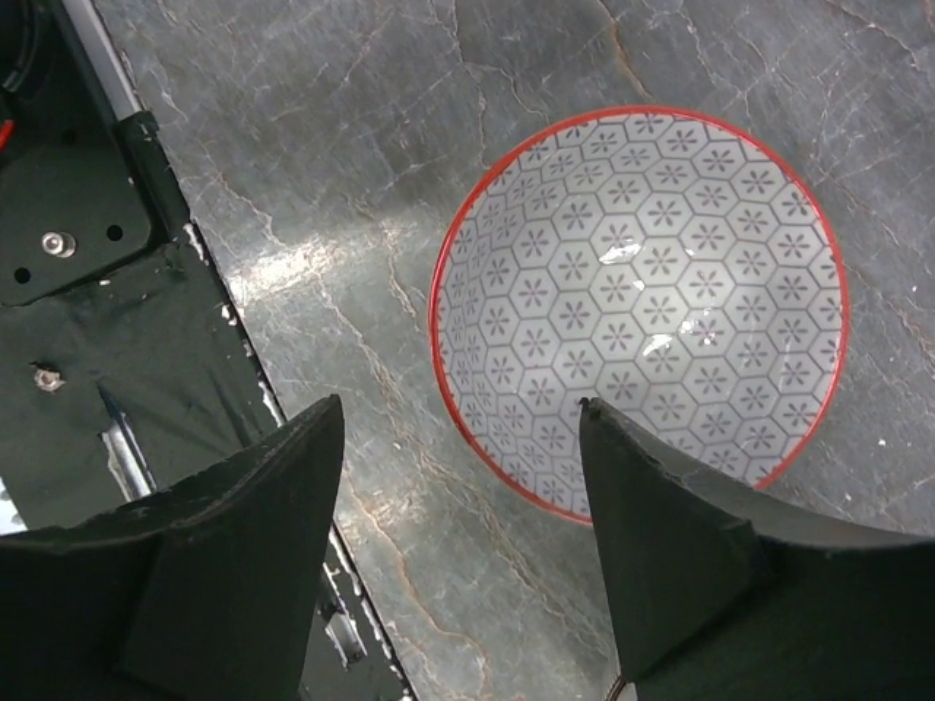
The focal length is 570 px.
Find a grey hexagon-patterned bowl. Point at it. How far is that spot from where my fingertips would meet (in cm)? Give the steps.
Where the fingertips would meet: pixel (460, 417), depth: about 14.9 cm
Grey hexagon-patterned bowl: pixel (640, 262), depth: about 19.8 cm
Forward = object depth - fingertip depth = 19.8 - 14.9 = 4.9 cm
Right of the fingertips: about 6.2 cm
Down from the fingertips: about -4.8 cm
Straight-line distance = sqrt(forward^2 + right^2 + down^2) = sqrt(4.9^2 + 6.2^2 + (-4.8)^2) = 9.2 cm
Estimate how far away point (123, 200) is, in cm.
21.5
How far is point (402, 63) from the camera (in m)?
0.220
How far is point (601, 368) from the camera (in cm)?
20.2
